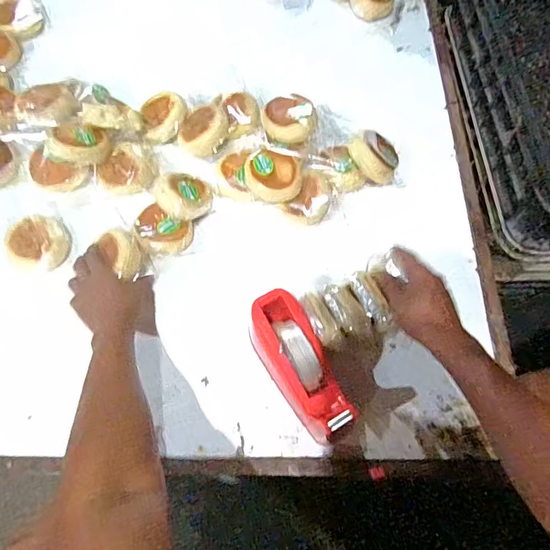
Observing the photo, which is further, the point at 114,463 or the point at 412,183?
the point at 412,183

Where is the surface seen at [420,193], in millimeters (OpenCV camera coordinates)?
(247, -138, 719)

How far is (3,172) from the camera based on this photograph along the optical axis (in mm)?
725

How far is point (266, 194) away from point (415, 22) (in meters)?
0.556

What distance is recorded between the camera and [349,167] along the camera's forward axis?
0.686 meters

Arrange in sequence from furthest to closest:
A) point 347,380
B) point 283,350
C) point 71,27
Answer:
point 71,27, point 347,380, point 283,350

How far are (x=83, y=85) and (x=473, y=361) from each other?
74.7cm

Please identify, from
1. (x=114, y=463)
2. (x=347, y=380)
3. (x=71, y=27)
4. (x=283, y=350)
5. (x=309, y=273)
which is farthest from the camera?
(x=71, y=27)

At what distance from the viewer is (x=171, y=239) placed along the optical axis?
67.1cm

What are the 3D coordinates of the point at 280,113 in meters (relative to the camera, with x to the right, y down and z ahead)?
(0.010, -0.270, 0.714)

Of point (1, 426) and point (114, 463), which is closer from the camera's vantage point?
point (114, 463)

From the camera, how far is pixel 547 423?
393 mm

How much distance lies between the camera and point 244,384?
0.613 m

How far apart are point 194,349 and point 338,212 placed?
1.033ft

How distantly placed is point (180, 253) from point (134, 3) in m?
0.676

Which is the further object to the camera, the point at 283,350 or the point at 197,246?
the point at 197,246

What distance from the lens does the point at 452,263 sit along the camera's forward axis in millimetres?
666

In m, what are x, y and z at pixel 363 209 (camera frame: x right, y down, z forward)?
(0.148, -0.110, 0.712)

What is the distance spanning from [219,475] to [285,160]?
46.0cm

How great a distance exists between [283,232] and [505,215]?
378mm

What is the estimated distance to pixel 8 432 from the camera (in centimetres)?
57.8

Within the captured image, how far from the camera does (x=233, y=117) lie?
736mm

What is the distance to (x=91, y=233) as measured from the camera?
2.310ft
